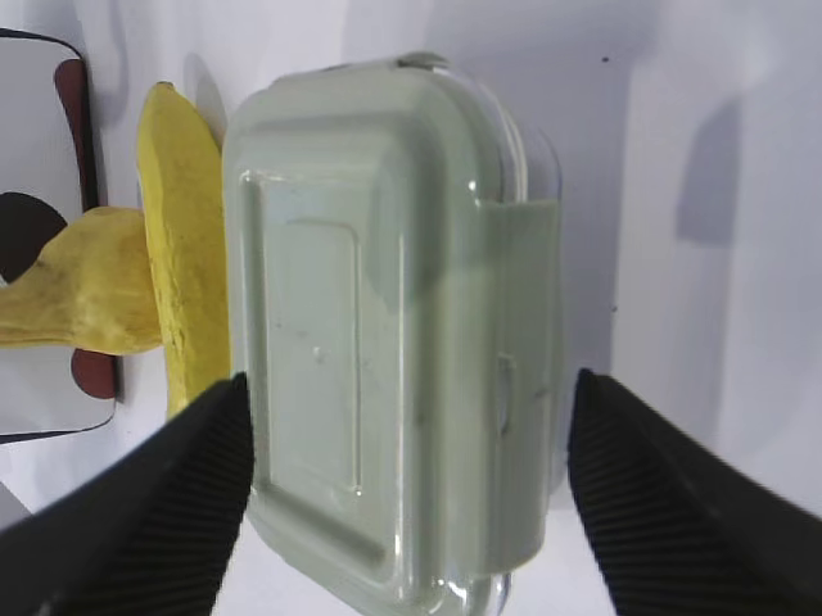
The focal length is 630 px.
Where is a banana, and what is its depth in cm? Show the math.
Location: (84, 295)
Endpoints: (80, 218), (80, 347)
Apparent span = 347 - 218 = 129 px
True span ≈ 6.1 cm
Depth = focal length × true span / apparent span = 630 × 6.1 / 129 = 29.8 cm
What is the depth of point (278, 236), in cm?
17.3
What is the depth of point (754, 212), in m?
0.147
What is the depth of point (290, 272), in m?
0.171
